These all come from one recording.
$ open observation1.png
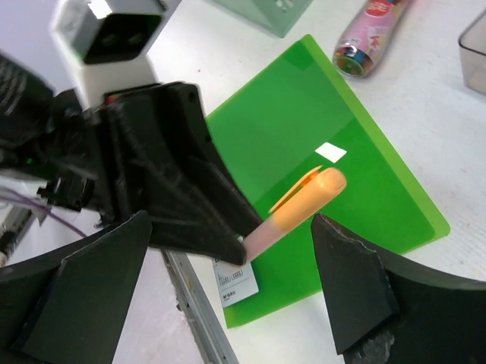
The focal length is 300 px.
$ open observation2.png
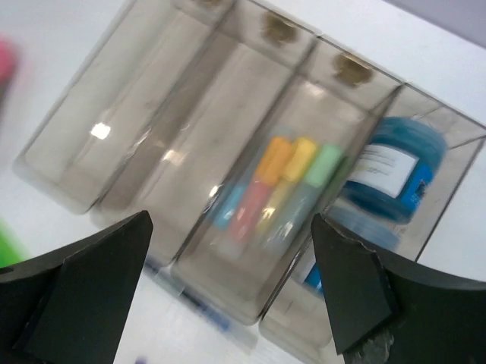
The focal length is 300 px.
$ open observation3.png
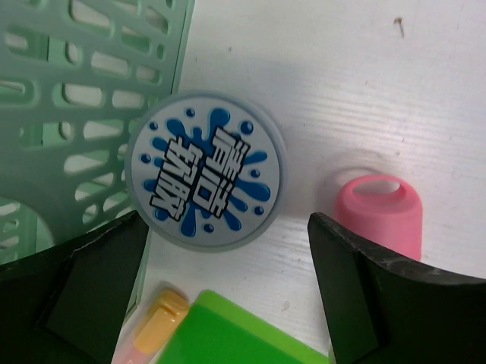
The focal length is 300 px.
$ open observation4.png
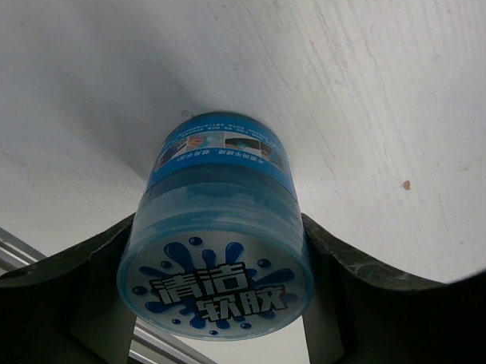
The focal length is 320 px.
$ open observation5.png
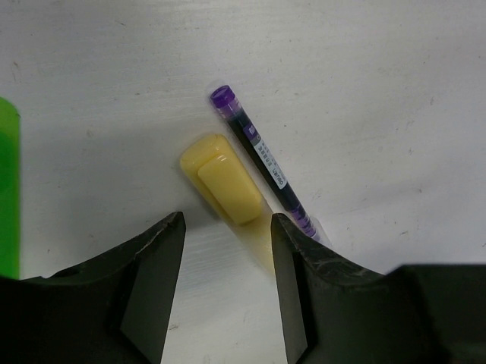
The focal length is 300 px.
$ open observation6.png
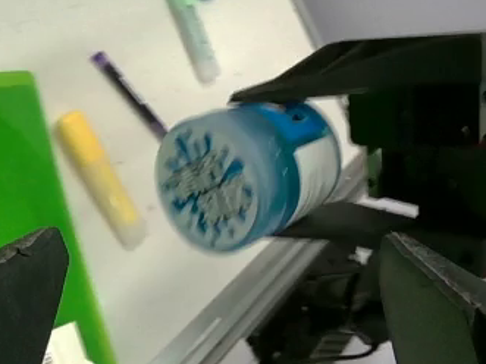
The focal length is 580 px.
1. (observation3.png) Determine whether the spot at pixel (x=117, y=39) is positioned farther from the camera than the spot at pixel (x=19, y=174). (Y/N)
Y
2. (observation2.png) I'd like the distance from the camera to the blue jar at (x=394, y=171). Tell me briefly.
0.234m or so.
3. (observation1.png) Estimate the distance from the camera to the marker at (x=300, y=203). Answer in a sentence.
I'd estimate 0.153m.
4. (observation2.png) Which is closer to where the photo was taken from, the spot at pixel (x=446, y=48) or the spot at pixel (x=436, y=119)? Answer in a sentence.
The spot at pixel (x=436, y=119) is nearer.
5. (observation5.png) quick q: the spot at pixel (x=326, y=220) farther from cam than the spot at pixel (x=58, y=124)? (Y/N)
Y
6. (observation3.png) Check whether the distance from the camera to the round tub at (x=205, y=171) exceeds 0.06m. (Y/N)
Y
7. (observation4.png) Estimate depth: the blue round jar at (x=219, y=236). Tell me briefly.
Roughly 0.086m.
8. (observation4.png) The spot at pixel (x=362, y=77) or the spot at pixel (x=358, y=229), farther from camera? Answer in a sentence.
I think the spot at pixel (x=358, y=229).
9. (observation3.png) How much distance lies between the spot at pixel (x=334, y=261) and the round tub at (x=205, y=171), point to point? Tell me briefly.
Looks like 0.059m.
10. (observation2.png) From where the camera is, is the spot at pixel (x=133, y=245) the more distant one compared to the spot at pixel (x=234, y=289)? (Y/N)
N
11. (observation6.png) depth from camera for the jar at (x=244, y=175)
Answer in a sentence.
The depth is 0.244m.
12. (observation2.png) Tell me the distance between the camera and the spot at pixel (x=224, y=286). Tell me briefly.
Somewhere near 0.291m.
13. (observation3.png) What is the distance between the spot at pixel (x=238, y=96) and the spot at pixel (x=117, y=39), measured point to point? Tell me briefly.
0.079m or so.
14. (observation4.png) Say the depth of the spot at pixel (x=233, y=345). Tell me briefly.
Around 0.277m.
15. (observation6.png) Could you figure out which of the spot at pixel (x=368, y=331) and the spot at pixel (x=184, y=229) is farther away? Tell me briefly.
The spot at pixel (x=368, y=331).
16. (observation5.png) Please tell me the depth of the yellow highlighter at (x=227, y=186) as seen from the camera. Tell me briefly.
0.134m, roughly.
